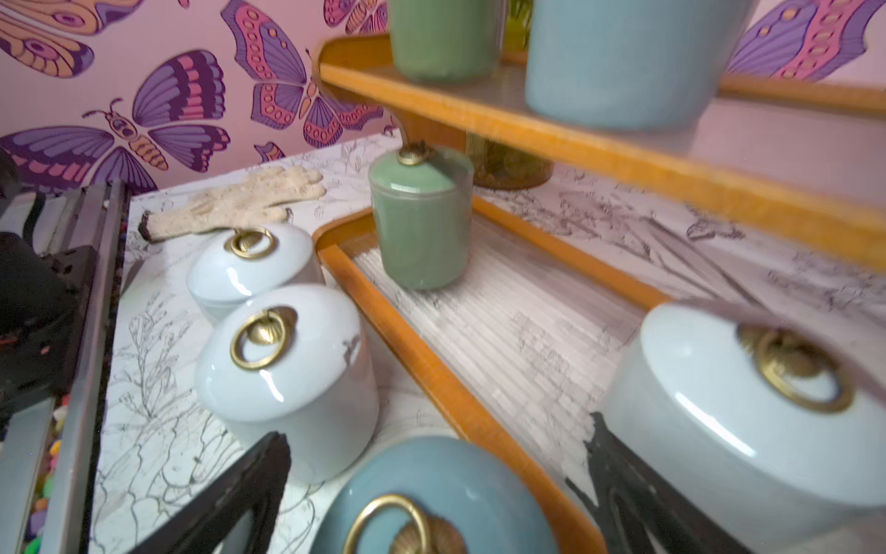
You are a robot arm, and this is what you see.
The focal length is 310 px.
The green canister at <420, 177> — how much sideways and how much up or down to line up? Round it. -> Jog 0.01 metres to the left and 0.05 metres up.
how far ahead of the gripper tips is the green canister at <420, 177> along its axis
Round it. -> Close to 0.15 metres.
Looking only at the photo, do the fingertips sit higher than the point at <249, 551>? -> Yes.
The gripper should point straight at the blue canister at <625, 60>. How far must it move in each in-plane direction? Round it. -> 0.07 metres to the right and 0.10 metres up.
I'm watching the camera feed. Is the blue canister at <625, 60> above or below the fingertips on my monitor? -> In the picture, the blue canister at <625, 60> is above the fingertips.
